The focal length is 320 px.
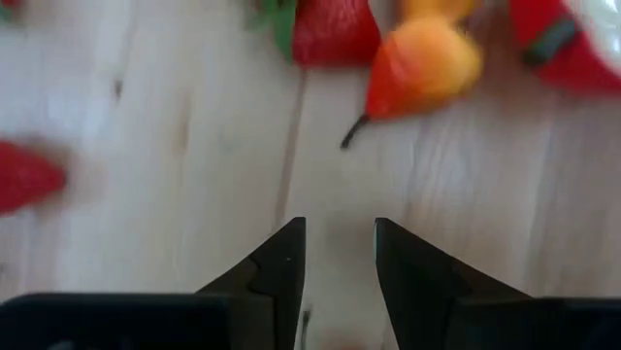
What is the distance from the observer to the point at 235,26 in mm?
122

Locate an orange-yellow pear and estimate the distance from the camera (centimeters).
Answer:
(421, 63), 8.9 centimeters

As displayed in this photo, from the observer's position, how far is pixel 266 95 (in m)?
0.12

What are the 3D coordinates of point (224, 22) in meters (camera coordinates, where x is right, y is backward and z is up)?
(-0.034, -0.123, 0.060)

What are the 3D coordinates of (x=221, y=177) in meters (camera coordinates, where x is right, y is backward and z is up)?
(-0.035, -0.123, 0.000)

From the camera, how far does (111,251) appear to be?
0.13 metres

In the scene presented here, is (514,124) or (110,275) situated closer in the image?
(514,124)

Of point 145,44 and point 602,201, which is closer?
point 602,201

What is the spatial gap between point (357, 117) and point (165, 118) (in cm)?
7.6

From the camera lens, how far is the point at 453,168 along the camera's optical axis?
11.2 cm

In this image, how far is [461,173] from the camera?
11.2cm

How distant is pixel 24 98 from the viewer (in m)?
0.13

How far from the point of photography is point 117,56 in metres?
0.13

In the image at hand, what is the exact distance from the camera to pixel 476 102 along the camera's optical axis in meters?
0.11

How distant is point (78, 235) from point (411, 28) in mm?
150

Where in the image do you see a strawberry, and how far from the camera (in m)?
[330, 28], 0.093 m

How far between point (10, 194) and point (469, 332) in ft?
0.52

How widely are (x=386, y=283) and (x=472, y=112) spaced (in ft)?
0.22
